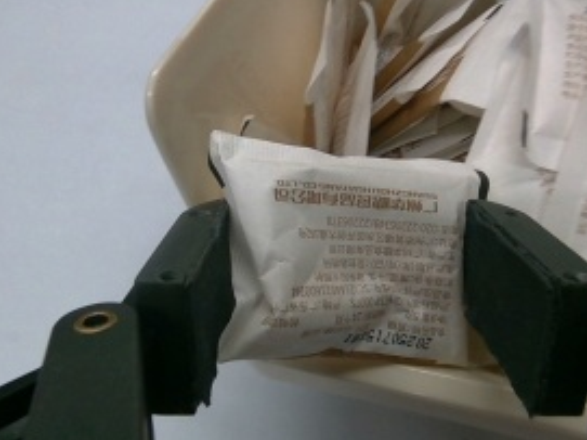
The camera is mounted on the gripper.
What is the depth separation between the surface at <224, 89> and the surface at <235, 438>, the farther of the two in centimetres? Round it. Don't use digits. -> five centimetres
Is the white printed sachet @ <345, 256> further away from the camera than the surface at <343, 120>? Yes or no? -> no
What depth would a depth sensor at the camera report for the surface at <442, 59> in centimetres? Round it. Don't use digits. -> thirteen centimetres
